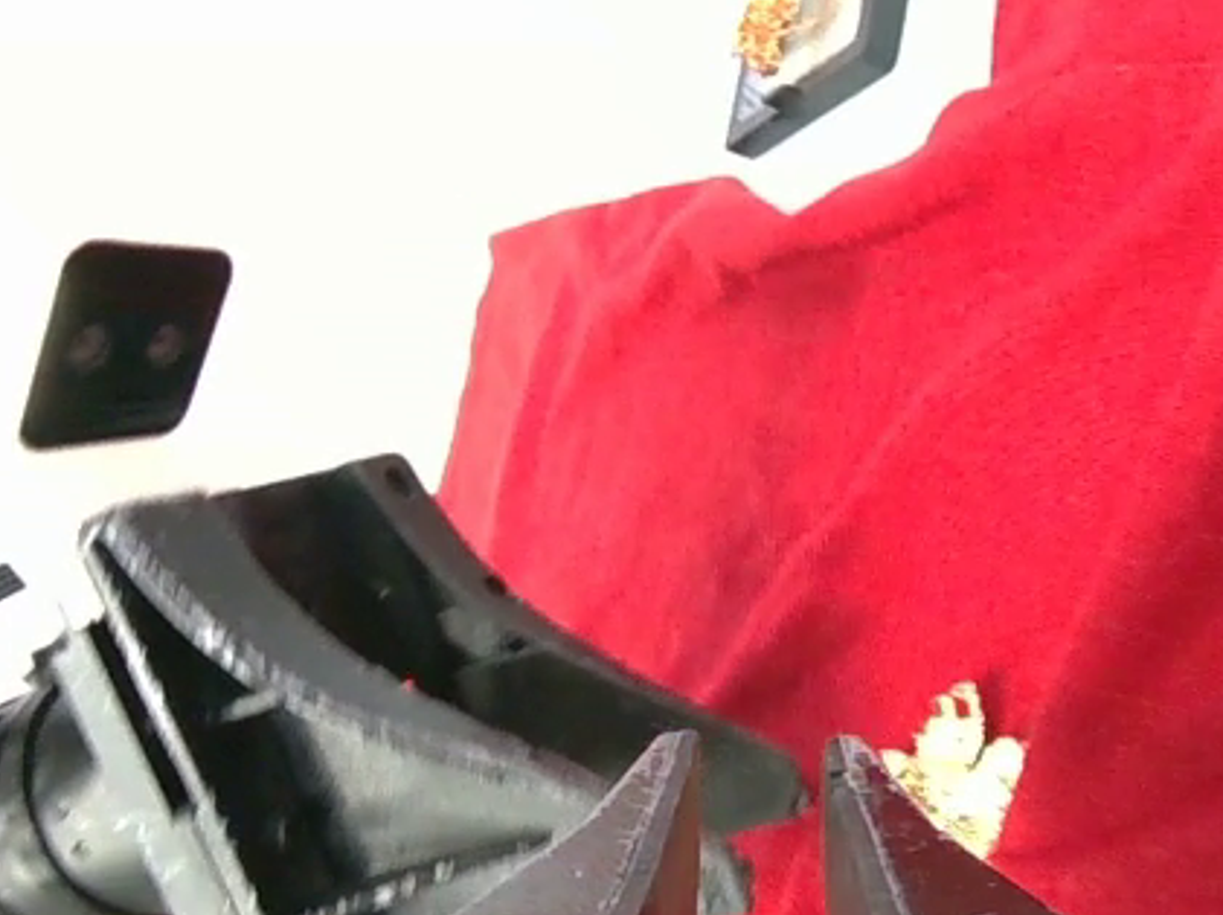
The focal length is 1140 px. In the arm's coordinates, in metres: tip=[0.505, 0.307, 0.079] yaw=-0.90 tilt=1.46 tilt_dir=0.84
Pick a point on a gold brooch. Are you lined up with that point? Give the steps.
Gold brooch: at (960, 774)
Going straight down, the gripper lands at: (1029, 821)
Error right in the image ≈ -0.016 m
Error up in the image ≈ 0.012 m
Image right, in the arm's axes = (cos(yaw), sin(yaw)) = (cos(-0.90), sin(-0.90)) = (0.622, -0.783)
Image up, in the arm's axes = (-sin(yaw), cos(yaw)) = (0.783, 0.622)
Move = error right · image right + error up · image up = -0.016 · (0.622, -0.783) + 0.012 · (0.783, 0.622) = (-0.001, 0.020) m
New position = tip + move = (0.505, 0.307) + (-0.001, 0.020) = (0.504, 0.327) m
Length of the move = √((-0.001)² + 0.020²) = 0.02002 m
Lined up (within 0.02 m)? 0.02002 ≥ 0.02, so no
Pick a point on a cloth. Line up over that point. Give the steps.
Cloth: at (1215, 411)
Going straight down, the gripper lands at: (1029, 821)
Error right in the image ≈ 0.047 m
Error up in the image ≈ 0.046 m
Image right, in the arm's axes = (cos(yaw), sin(yaw)) = (cos(-0.90), sin(-0.90)) = (0.622, -0.783)
Image up, in the arm's axes = (-sin(yaw), cos(yaw)) = (0.783, 0.622)
Move = error right · image right + error up · image up = 0.047 · (0.622, -0.783) + 0.046 · (0.783, 0.622) = (0.065, -0.008) m
New position = tip + move = (0.505, 0.307) + (0.065, -0.008) = (0.570, 0.299) m
Length of the move = √(0.065² + (-0.008)²) = 0.065 m
Already lined up (within 0.02 m)? 0.065 ≥ 0.02, so no
